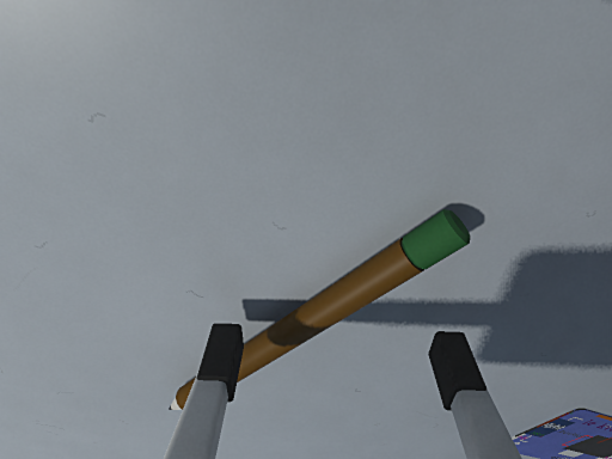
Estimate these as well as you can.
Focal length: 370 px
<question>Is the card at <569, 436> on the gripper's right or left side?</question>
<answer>Right.</answer>
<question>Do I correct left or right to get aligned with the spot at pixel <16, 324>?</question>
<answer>Left.</answer>
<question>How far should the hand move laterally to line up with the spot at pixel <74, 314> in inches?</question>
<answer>Left: 3.4 inches.</answer>
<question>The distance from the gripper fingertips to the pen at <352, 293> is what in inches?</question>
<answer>Roughly 0.8 inches.</answer>
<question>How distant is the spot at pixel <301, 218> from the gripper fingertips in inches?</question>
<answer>Roughly 1.6 inches.</answer>
